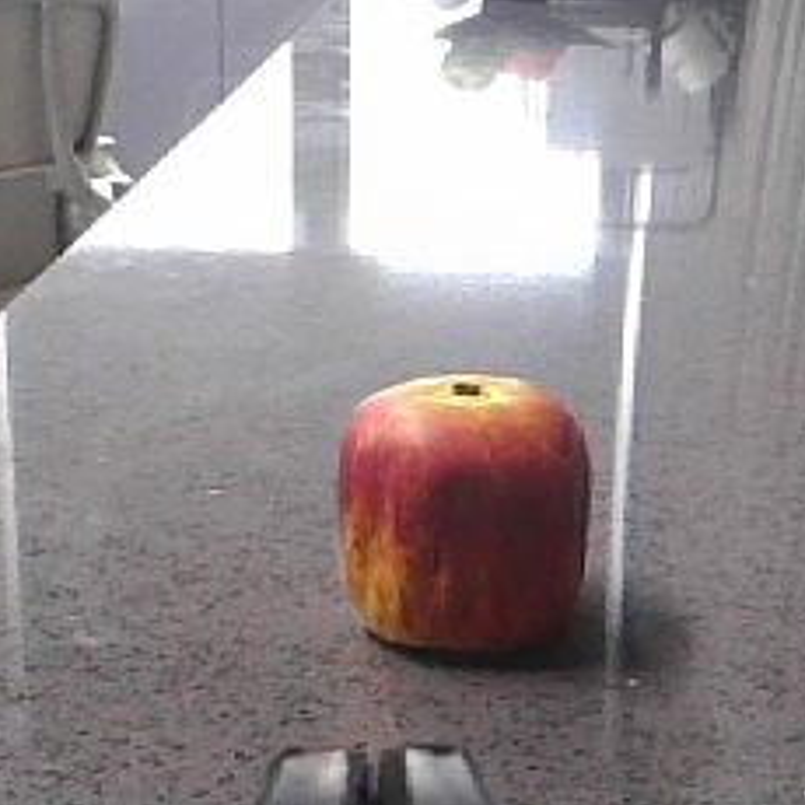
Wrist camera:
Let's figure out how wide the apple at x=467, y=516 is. 6.2 cm
